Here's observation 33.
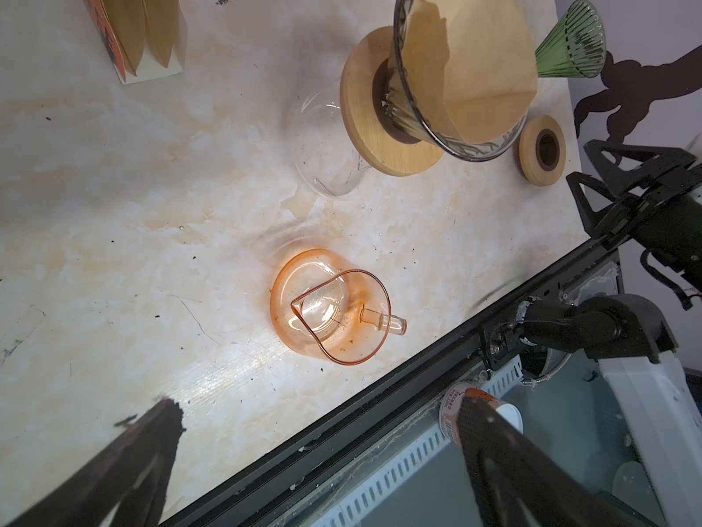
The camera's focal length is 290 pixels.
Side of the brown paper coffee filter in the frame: right.
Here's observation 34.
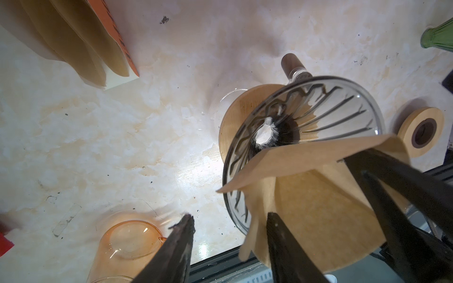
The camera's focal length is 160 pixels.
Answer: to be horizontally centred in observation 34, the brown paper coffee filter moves right.
